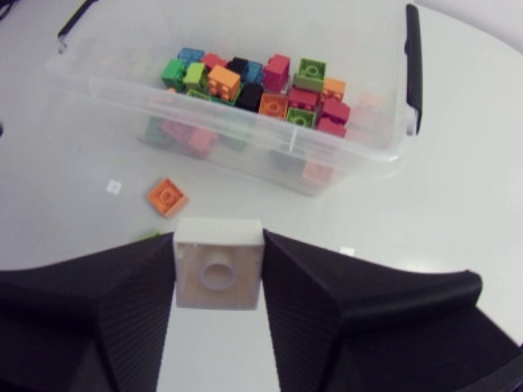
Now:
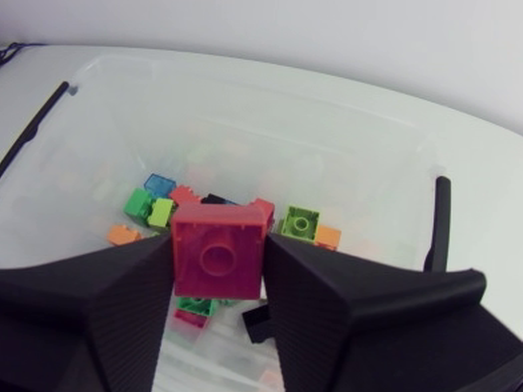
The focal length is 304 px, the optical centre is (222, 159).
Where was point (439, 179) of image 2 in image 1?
[408, 6]
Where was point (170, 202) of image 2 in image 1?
[201, 65]
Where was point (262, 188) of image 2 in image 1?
[278, 47]
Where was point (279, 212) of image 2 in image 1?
[293, 65]
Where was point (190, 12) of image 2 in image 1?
out of view
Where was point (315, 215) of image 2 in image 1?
[323, 65]
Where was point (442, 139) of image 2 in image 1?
[429, 33]
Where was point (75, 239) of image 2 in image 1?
[122, 96]
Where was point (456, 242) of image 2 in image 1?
[447, 112]
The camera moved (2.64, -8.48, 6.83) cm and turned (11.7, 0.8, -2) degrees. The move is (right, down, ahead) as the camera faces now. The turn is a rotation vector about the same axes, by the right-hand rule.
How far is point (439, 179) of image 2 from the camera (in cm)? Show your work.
Same point in image 1: (408, 6)
Lens distortion: too large to triangulate
Depth ≈ 13.7 cm
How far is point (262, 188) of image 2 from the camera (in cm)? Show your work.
Same point in image 1: (278, 47)
Lens distortion: too large to triangulate
Depth ≈ 28.1 cm
